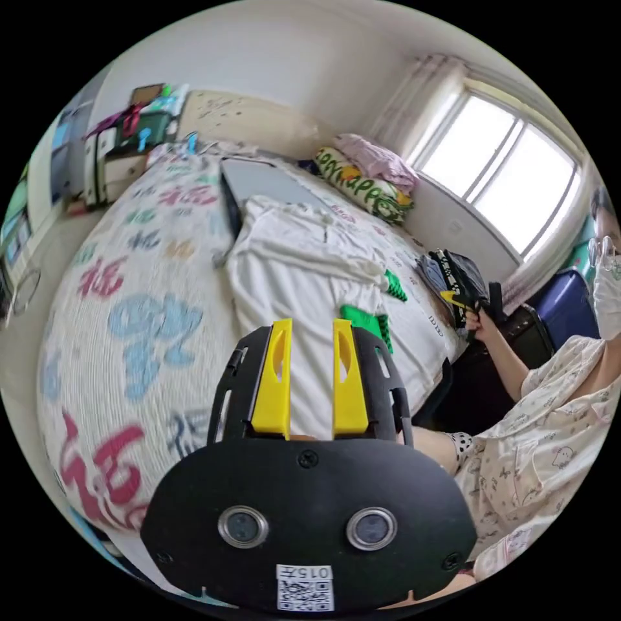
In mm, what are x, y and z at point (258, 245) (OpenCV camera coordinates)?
(-149, -198, 473)

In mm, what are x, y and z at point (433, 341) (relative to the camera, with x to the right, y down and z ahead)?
(441, 92, 575)

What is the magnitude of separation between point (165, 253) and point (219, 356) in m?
0.329

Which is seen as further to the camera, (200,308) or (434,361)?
(434,361)

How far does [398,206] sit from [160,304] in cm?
213.0

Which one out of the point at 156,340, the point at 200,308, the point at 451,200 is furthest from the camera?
the point at 451,200

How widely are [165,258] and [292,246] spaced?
0.362 meters

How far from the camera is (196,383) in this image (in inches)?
9.89

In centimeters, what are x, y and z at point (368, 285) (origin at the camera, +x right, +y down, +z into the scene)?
(18.5, -10.2, 57.6)

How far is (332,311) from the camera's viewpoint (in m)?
0.465

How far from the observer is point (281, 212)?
670 mm

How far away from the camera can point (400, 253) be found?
1109 mm

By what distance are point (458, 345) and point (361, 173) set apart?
1.747 meters

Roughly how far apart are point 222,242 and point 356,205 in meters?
1.570

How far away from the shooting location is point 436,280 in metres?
0.900

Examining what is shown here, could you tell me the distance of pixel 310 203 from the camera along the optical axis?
927mm

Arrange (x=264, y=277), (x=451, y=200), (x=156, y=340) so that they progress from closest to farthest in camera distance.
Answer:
(x=156, y=340), (x=264, y=277), (x=451, y=200)

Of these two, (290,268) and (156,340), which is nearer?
(156,340)

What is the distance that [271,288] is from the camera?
422 mm

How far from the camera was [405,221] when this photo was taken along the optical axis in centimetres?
182.0

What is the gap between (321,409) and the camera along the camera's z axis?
30.3cm

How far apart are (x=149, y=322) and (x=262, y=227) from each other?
44.0 cm

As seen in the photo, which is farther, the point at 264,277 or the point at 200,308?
the point at 264,277
